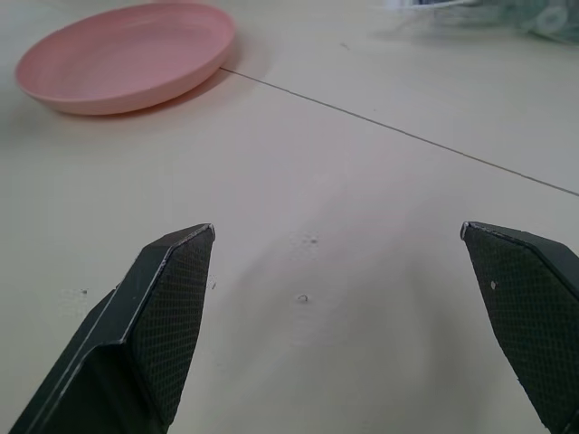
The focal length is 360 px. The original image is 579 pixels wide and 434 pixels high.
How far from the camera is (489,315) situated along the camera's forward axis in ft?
0.295

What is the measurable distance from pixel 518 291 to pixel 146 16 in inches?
16.93

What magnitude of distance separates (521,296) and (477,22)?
34.7cm

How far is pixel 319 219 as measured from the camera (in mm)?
196

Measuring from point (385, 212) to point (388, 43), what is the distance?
0.726 feet

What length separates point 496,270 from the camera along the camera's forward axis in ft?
0.283

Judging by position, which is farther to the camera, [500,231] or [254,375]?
[254,375]

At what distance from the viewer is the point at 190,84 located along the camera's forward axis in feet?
0.953

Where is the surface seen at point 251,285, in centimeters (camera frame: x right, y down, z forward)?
(-1.6, 3.3, 17.0)

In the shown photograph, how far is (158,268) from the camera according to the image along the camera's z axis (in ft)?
0.228

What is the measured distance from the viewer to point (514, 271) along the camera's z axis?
79mm

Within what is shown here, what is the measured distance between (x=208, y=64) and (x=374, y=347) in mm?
253

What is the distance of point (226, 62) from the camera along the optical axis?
13.30 inches

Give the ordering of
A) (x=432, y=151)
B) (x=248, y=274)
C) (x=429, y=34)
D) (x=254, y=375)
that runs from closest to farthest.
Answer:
(x=254, y=375), (x=248, y=274), (x=432, y=151), (x=429, y=34)

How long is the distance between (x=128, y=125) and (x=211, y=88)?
7.6 centimetres

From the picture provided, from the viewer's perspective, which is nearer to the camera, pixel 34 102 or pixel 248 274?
pixel 248 274

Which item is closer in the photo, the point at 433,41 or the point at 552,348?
the point at 552,348

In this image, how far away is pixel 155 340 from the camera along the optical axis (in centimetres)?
6.5

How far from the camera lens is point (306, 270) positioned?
17.3 centimetres

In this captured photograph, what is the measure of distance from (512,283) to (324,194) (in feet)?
0.444

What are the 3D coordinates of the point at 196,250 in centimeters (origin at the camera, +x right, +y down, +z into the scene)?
(-2.2, 0.8, 8.9)

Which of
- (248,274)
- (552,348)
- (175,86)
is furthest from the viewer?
(175,86)

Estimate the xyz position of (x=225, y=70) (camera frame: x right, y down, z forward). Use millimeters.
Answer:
(-55, -136, 329)
